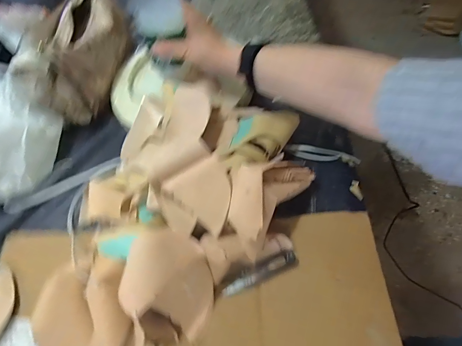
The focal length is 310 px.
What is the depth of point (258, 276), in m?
0.36
